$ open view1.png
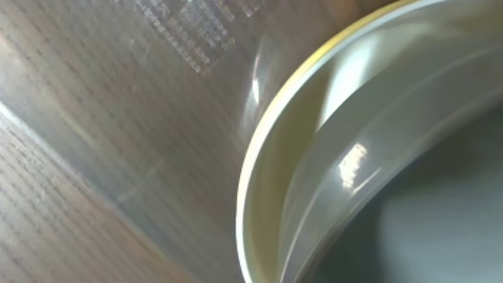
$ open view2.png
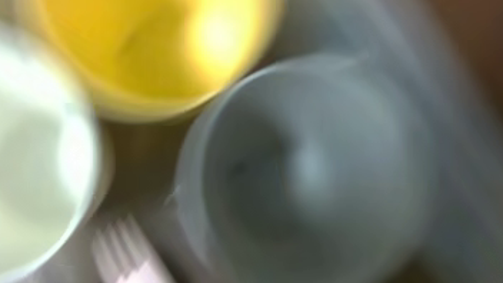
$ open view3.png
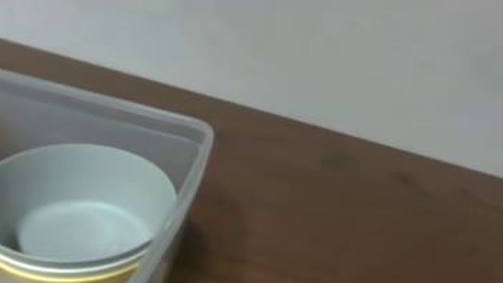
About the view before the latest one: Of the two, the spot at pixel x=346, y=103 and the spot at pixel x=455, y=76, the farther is the spot at pixel x=455, y=76.
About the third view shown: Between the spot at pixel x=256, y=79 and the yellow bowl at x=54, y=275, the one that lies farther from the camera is the spot at pixel x=256, y=79.
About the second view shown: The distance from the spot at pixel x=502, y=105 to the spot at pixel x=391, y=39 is 7.5 centimeters.
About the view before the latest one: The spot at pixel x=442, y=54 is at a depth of 26.3 centimeters.
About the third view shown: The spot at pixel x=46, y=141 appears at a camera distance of 34.7 centimeters.
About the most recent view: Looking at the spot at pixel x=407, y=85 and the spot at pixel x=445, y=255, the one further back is the spot at pixel x=407, y=85.
